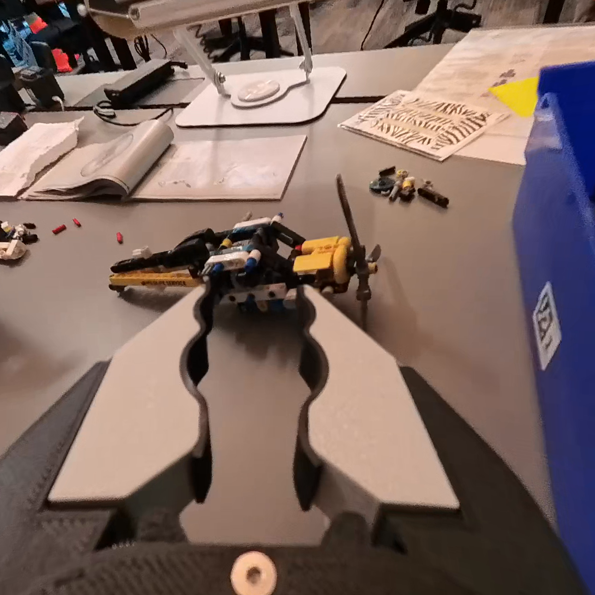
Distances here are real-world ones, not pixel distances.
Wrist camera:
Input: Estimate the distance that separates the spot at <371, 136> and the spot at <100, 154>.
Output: Approx. 353 millimetres
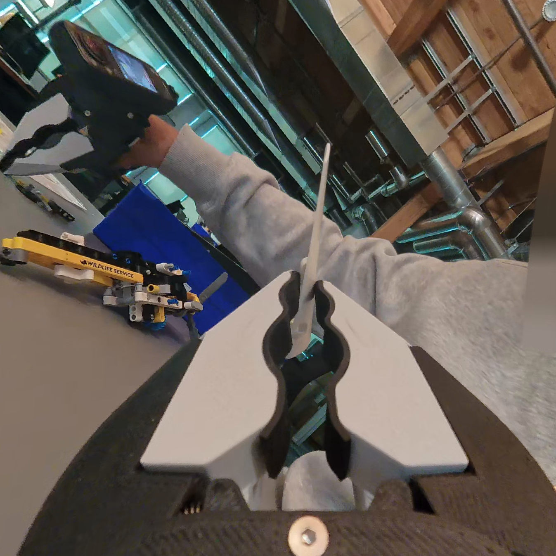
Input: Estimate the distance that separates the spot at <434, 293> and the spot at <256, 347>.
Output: Approx. 333 millimetres
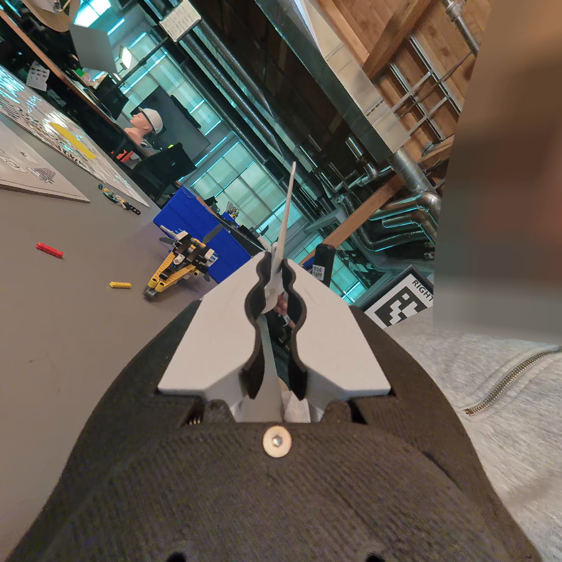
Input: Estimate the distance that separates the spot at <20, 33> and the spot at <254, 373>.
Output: Approx. 2662 millimetres
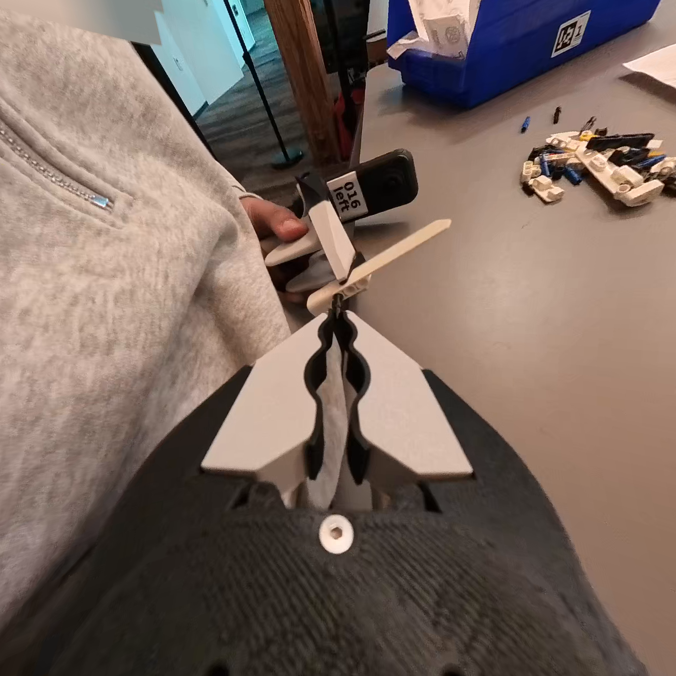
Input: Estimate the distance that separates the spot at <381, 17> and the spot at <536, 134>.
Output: Approx. 638 millimetres
